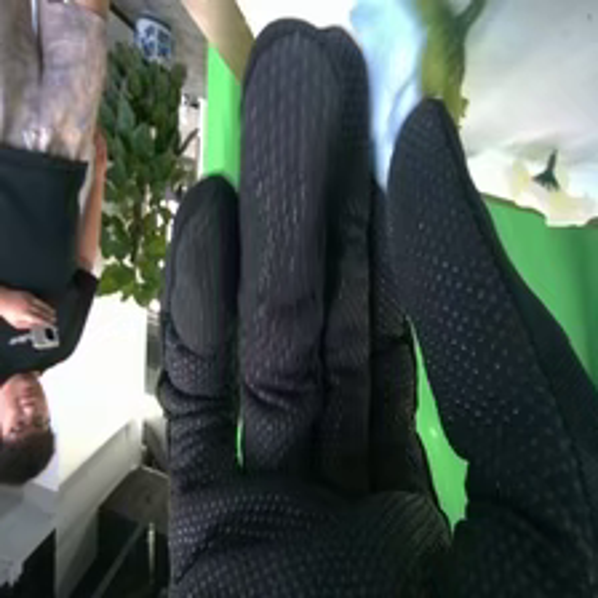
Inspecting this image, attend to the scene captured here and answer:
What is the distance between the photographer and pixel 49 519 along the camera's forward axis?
100.47 inches

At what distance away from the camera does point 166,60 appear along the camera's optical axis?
259.4cm

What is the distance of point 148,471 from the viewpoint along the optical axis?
10.909 ft

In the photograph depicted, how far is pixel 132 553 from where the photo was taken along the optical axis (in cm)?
259.5

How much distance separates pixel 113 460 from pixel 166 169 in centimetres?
186.4

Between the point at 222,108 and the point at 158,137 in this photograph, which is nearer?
the point at 222,108

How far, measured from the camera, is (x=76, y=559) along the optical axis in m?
2.77

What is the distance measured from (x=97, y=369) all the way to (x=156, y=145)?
4.413 feet

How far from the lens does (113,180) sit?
2.47 m

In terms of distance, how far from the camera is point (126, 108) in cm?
236.7

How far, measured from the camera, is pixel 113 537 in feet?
9.61

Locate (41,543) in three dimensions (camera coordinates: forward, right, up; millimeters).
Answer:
(2438, -2120, -1129)

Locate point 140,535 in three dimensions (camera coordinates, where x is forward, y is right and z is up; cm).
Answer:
(268.8, -145.1, -120.6)

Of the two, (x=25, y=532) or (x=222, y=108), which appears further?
(x=25, y=532)

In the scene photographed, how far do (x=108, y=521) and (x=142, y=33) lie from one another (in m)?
2.58

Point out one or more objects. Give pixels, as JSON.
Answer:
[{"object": "pale-blue bloom", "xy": [388, 60]}]

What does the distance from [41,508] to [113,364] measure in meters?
0.86
